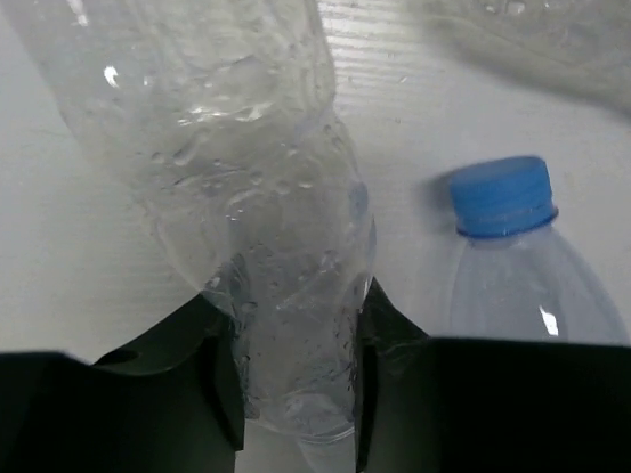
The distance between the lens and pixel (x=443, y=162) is 17 cm.
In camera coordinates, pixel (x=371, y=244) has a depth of 18 cm.
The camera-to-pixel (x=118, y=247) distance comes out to 17 cm.
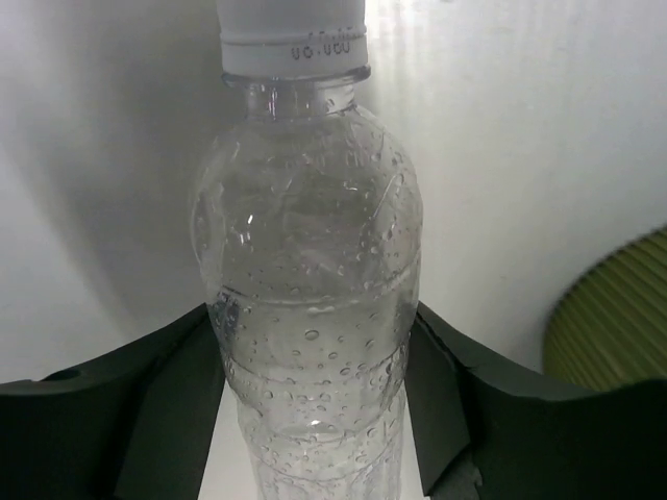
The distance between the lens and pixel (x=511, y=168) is 14 cm.
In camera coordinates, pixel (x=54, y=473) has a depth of 6 cm.
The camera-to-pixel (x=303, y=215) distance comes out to 9 cm.
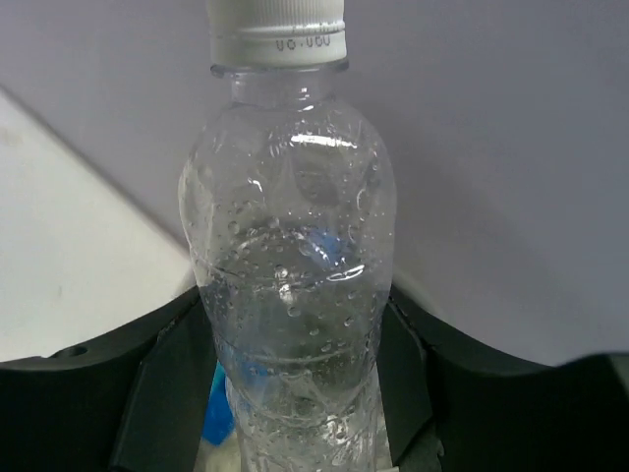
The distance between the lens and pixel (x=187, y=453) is 10 cm.
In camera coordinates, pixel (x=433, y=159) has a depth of 37 cm.
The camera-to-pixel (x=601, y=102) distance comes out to 29 cm.
